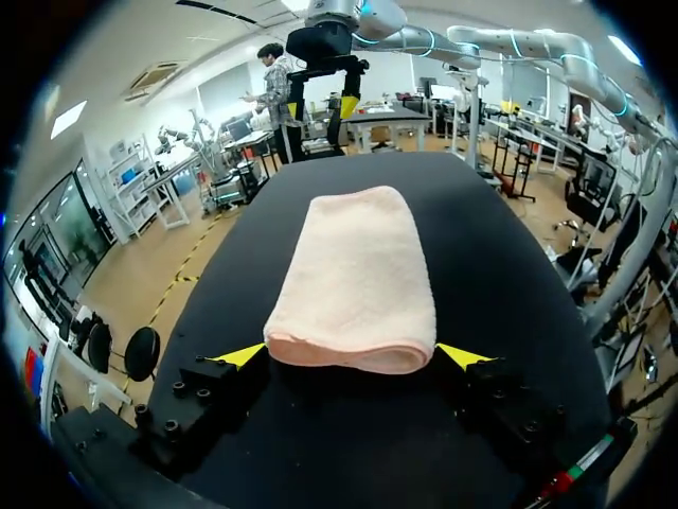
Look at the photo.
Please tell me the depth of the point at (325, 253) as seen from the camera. 0.329 meters
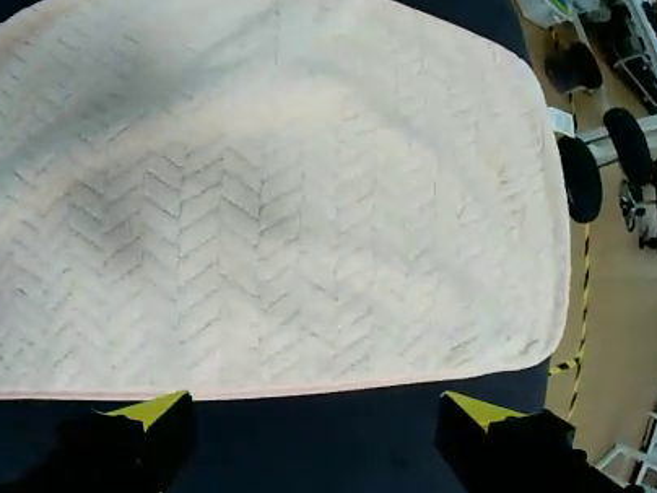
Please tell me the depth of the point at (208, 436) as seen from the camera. 0.202 meters
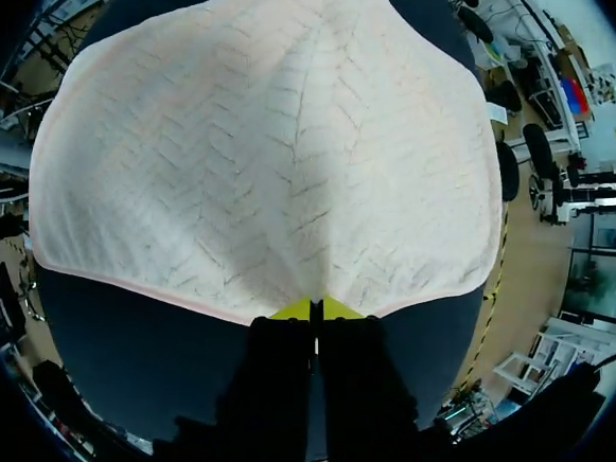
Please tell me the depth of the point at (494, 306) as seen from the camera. 1.206 meters
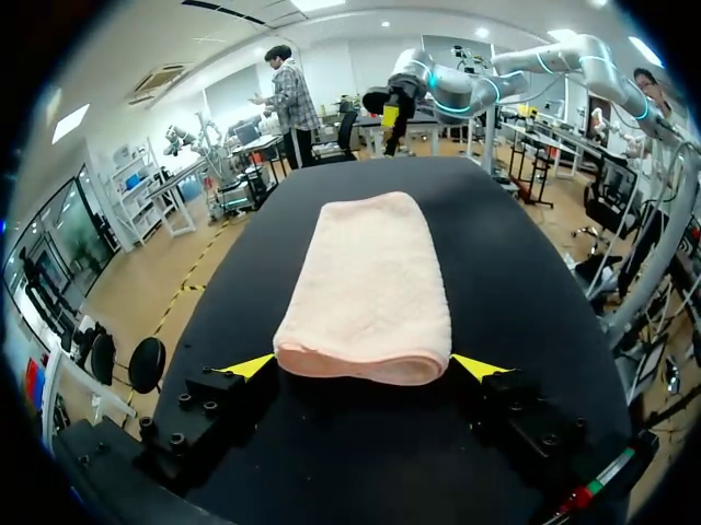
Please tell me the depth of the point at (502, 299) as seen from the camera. 0.278 meters
